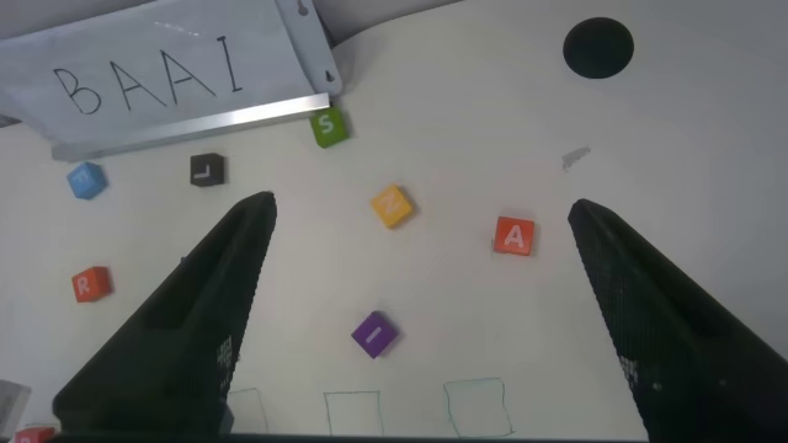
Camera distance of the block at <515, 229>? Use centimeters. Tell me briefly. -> Looks like 33.8 cm.
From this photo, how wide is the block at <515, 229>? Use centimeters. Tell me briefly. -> 2.9 cm
